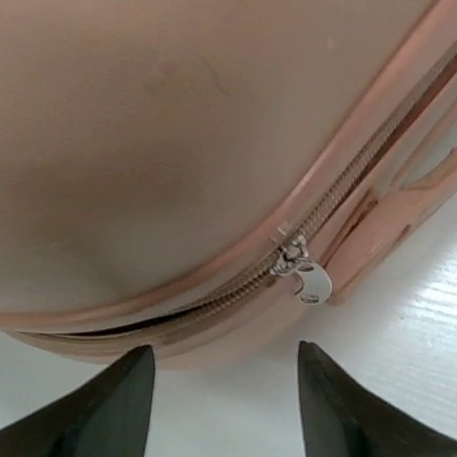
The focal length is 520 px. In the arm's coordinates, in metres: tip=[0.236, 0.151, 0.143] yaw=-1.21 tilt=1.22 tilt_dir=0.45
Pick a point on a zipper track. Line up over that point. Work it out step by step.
Zipper track: pixel (257, 277)
Going straight down, the gripper lands at: (297, 400)
Offset right in the picture ≈ 0.006 m (as if seen from straight overhead; perspective puts the point's pixel left of the landing spot)
Offset up in the picture ≈ 0.029 m
Picture right, in the arm's axes = (cos(yaw), sin(yaw)) = (cos(-1.21), sin(-1.21)) = (0.353, -0.936)
Picture up, in the arm's axes = (-sin(yaw), cos(yaw)) = (0.936, 0.353)
Move = offset right × picture right + offset up × picture up = 0.006 × (0.353, -0.936) + 0.029 × (0.936, 0.353) = (0.029, 0.005) m
Target = tip + move = (0.236, 0.151) + (0.029, 0.005) = (0.265, 0.156) m
Distance to move = √(0.029² + 0.005²) = 0.029 m
Lined up before the move (within 0.02 m)? 0.029 ≥ 0.02, so no
